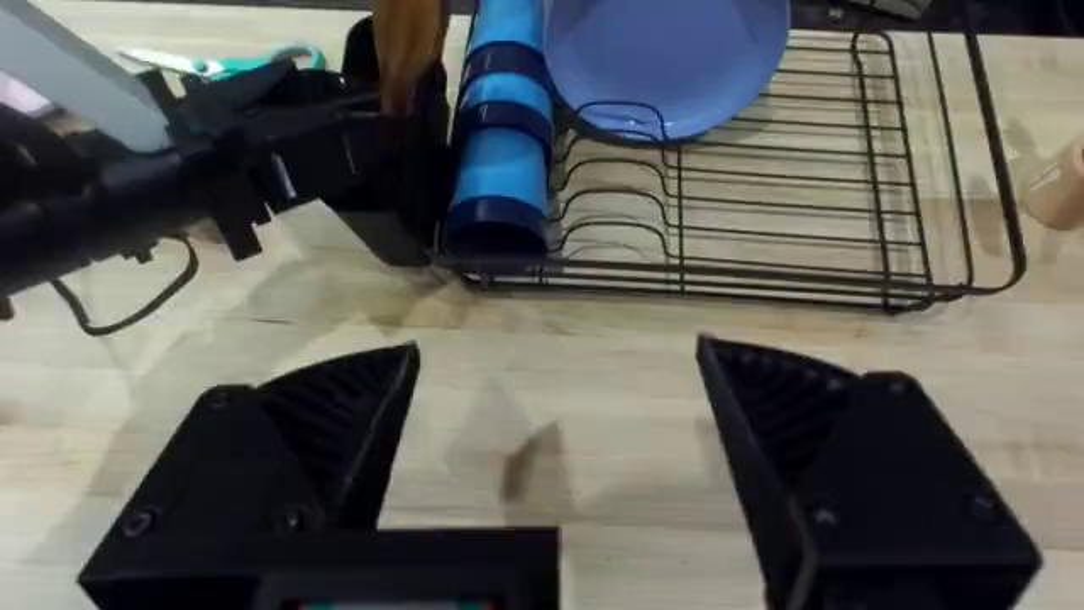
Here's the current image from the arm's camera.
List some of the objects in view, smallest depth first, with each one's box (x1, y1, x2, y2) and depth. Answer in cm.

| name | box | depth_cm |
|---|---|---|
| black utensil holder | [325, 19, 452, 268] | 38.3 |
| blue cup | [444, 127, 549, 263] | 41.2 |
| blue cup | [459, 73, 552, 125] | 45.4 |
| blue plate | [544, 0, 791, 141] | 48.9 |
| black wire dish rack | [439, 0, 1026, 313] | 53.2 |
| teal scissors | [119, 44, 327, 80] | 57.0 |

